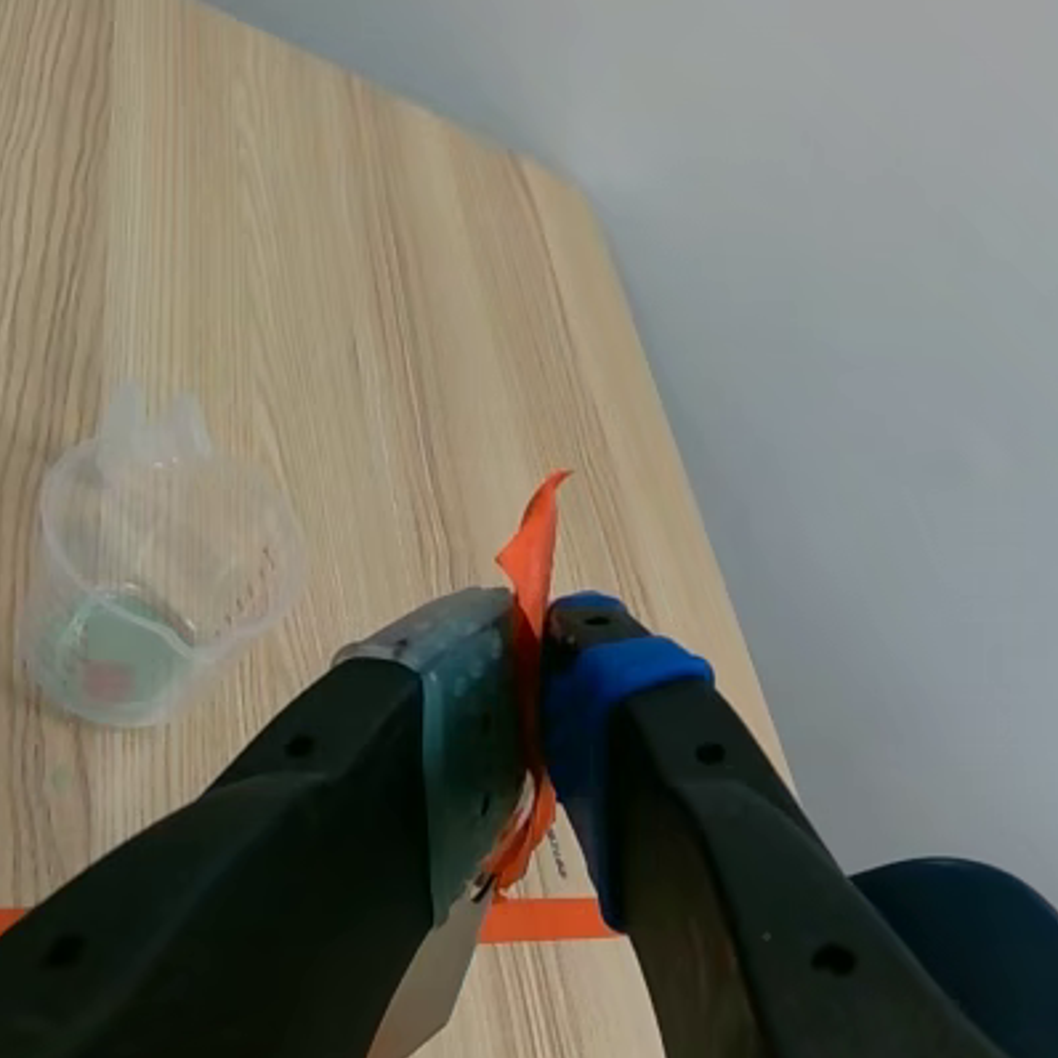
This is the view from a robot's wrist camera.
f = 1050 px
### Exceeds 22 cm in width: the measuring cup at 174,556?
No

